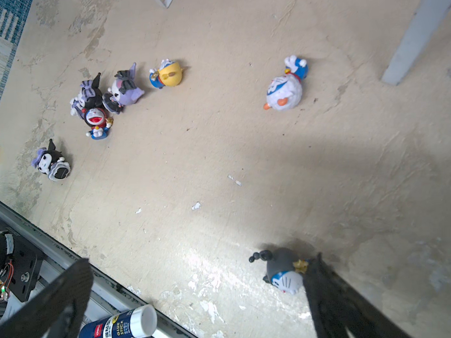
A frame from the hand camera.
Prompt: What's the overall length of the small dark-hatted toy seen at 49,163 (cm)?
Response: 6.0 centimeters

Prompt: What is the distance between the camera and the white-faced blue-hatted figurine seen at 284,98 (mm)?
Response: 184 millimeters

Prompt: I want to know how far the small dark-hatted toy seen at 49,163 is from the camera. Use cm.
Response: 33.6 centimeters

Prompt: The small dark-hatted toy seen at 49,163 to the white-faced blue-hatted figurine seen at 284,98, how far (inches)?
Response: 13.4 inches

